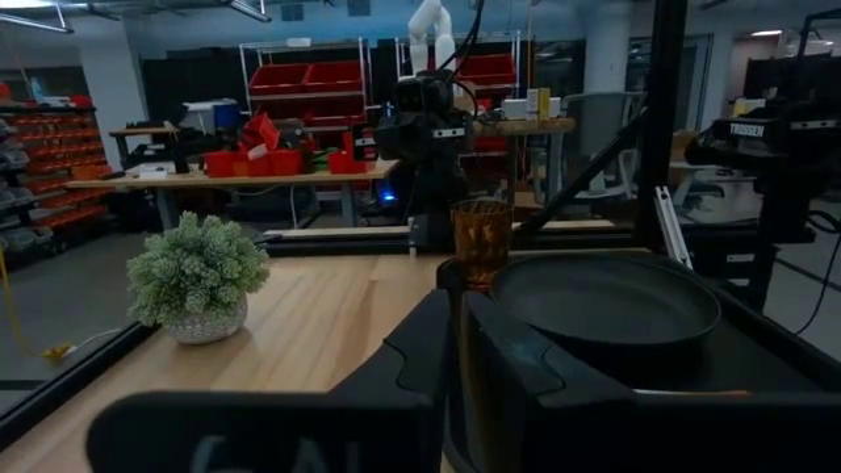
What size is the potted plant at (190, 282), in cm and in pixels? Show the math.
True span: about 12.7 cm
Edge pixels: (167, 328), (221, 223)
Span in pixels = sqrt((221 - 167)^2 + (328 - 223)^2) = 118 px
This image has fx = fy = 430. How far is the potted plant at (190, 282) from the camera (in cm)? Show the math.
Depth = focal length * true span / span in pixels = 430 * 12.7 / 118 = 46.3 cm
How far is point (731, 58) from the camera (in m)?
4.028
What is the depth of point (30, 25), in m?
4.120
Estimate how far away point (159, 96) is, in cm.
434.9
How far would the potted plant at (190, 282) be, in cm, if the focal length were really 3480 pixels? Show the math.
Depth = focal length * true span / span in pixels = 3480 * 12.7 / 118 = 374.5 cm
